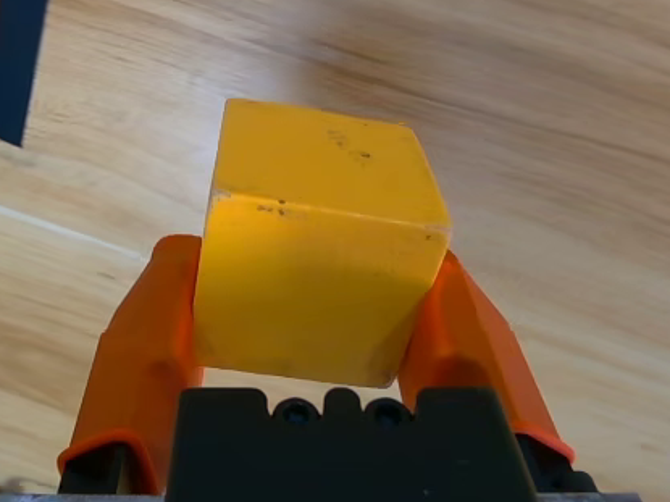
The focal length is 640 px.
[request] Say whether the yellow cube at (322, 238) is located less than 50 millimetres from the camera that shot this. (yes/no)
[reply] no
[request] Which has the larger depth value, pixel (401, 136) or pixel (0, 60)?
[reply] pixel (0, 60)
[request] Which is more close to camera, pixel (420, 291) or pixel (528, 430)?
[reply] pixel (528, 430)
[request] Quick one: pixel (184, 207) or pixel (278, 196), which is farther out from the camera?
[reply] pixel (184, 207)
[request] Can you tell how far pixel (314, 5) is from the camera? Roughly is fine. Don't use digits.
[reply] two hundred sixteen millimetres
